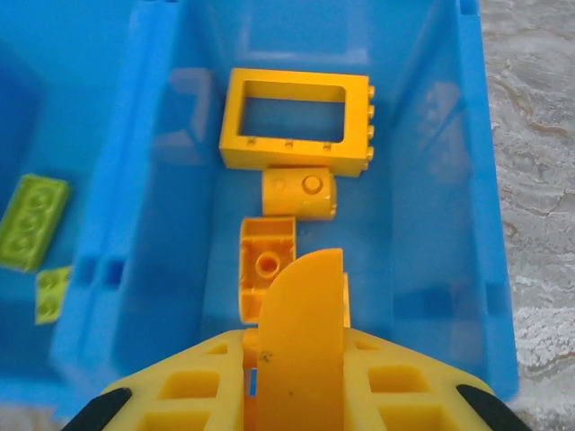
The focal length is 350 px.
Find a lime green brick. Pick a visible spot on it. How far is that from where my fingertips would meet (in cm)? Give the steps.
Where the fingertips would meet: at (292, 348), depth ≈ 9.3 cm
Lime green brick: at (30, 219), depth ≈ 23.6 cm
Ahead = object depth - fingertip depth = 23.6 - 9.3 = 14.3 cm
Right of the fingertips ≈ -17.6 cm
Down from the fingertips ≈ -3.3 cm
Straight-line distance = √(ahead² + right² + down²) = √(14.3² + (-17.6)² + (-3.3)²) = 22.9 cm
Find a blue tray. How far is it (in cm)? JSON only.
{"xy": [416, 226], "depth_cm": 19.6}
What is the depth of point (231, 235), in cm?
24.3
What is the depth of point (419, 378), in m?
0.065
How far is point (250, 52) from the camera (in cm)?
23.5
